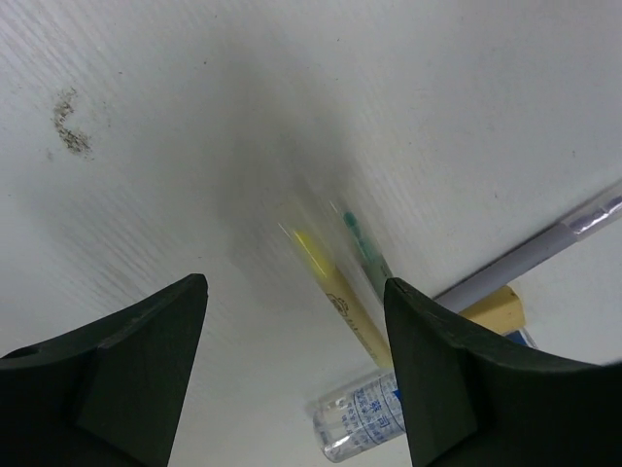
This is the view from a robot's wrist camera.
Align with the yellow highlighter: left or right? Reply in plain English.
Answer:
The side of the gripper that the yellow highlighter is on is the right.
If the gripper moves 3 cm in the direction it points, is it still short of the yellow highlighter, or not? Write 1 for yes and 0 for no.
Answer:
0
